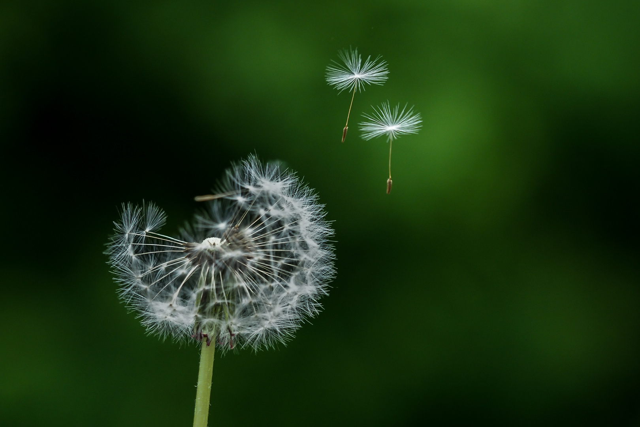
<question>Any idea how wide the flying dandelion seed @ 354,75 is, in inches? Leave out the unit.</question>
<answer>0.4</answer>
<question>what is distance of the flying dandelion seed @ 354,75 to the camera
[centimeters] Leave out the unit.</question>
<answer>16.3</answer>
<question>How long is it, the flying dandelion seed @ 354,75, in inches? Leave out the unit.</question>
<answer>0.6</answer>
